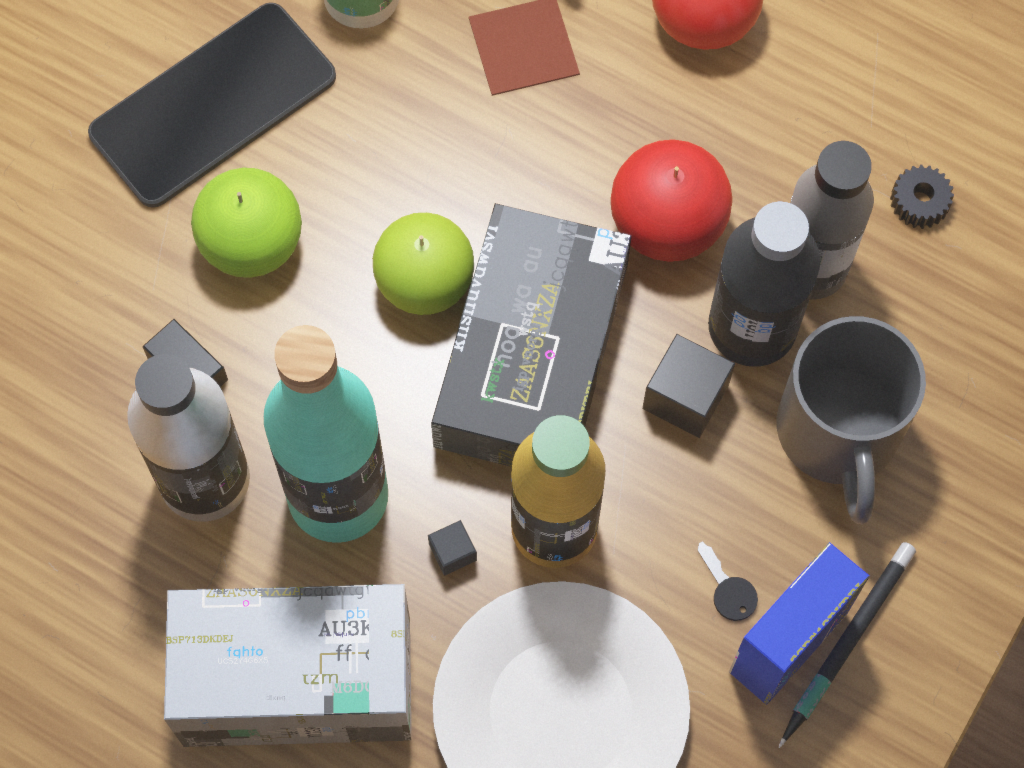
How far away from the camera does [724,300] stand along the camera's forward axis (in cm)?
126.1

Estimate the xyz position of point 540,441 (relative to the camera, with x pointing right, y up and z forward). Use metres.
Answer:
(0.015, -0.030, 1.142)

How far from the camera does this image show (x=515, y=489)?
118.6 cm

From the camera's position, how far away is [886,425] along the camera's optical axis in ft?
4.277

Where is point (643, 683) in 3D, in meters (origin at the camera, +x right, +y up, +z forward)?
(0.075, -0.171, 1.244)

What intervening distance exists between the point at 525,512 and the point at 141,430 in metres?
0.213

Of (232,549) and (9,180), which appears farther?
(9,180)

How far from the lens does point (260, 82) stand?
54.22 inches

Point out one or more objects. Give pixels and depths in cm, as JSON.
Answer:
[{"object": "bottle", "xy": [836, 210], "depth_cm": 123.0}, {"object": "box", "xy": [798, 623], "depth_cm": 117.8}]

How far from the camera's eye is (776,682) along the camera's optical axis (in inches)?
47.08

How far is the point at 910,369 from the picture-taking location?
125.2 cm

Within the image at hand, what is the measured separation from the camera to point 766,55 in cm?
139.5

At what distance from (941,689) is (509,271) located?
0.349 metres

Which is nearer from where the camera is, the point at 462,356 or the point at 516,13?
the point at 462,356

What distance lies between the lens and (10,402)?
4.300 feet

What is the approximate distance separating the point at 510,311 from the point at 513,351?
0.083 feet

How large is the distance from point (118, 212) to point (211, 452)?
234 millimetres

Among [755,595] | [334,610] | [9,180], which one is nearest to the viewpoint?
[334,610]
